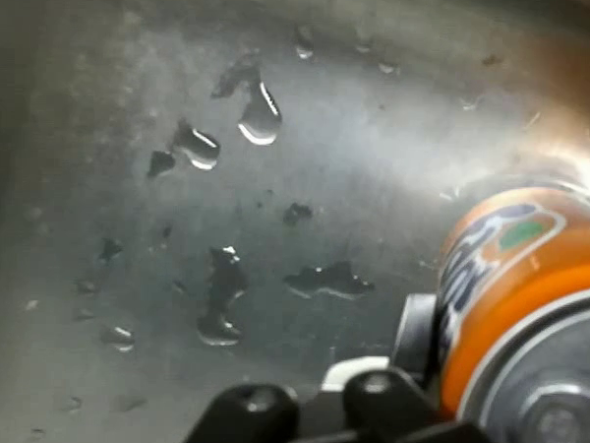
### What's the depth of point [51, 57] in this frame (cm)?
approx. 22.0 cm

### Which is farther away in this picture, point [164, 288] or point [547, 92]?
point [164, 288]

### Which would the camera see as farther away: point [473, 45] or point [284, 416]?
point [473, 45]

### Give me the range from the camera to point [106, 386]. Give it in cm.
approx. 25.2 cm

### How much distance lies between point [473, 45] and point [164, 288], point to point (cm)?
approx. 12.3 cm

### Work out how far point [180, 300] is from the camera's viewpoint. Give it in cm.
approx. 24.1 cm

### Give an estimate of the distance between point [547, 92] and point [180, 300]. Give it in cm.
approx. 13.2 cm

